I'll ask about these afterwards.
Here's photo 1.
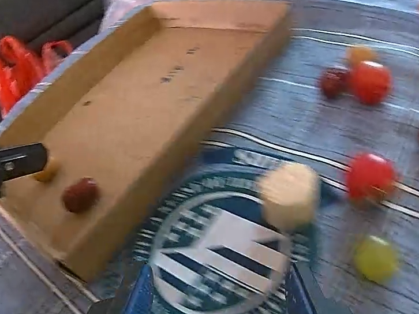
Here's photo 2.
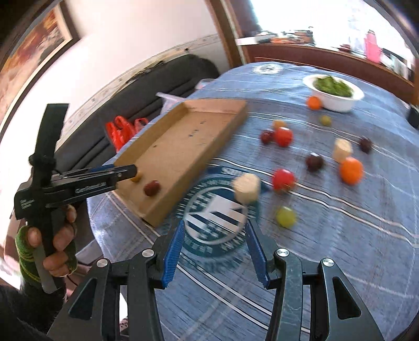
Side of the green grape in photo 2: right.
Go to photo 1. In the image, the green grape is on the right.
